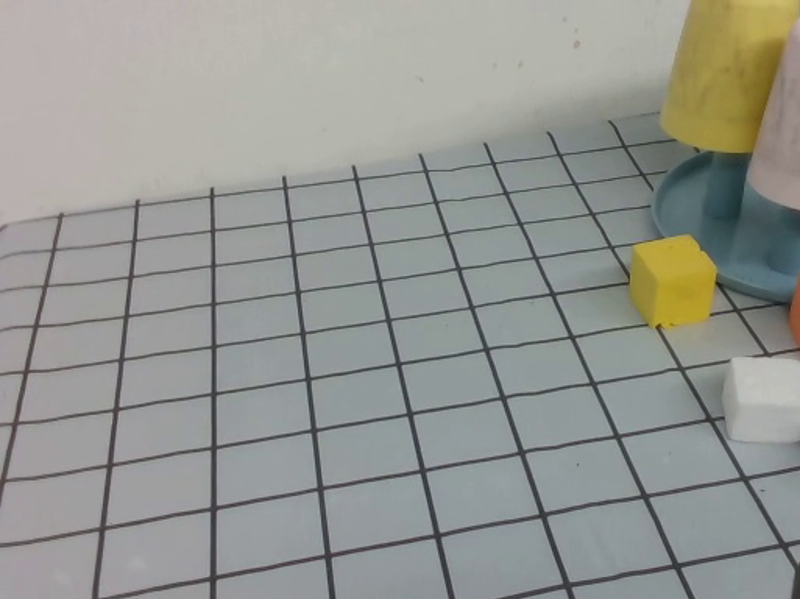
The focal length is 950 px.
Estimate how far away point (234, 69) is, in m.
0.60
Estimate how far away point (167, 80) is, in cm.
58.8
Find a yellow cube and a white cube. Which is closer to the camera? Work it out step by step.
Yellow cube: at (674, 273), depth ≈ 49.8 cm
White cube: at (768, 393), depth ≈ 43.9 cm
Depths: 43.9 < 49.8
Closer to the camera: white cube
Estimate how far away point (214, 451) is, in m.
0.45
